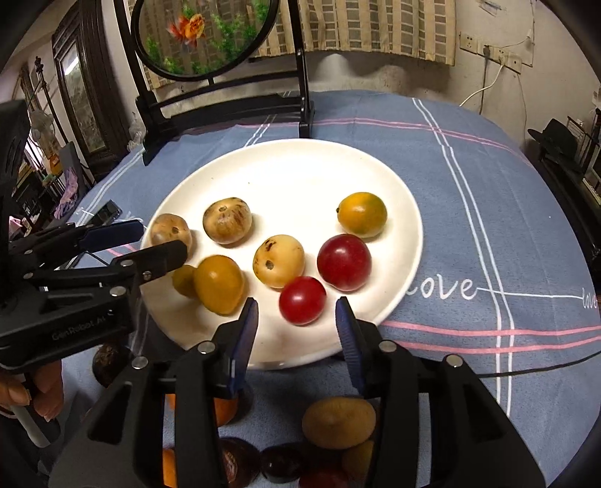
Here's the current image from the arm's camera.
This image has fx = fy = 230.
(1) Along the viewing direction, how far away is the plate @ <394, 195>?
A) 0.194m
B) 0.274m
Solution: A
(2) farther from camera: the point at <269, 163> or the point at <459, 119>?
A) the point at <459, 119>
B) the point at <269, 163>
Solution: A
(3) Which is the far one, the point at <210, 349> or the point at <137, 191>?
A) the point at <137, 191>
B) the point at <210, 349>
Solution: A
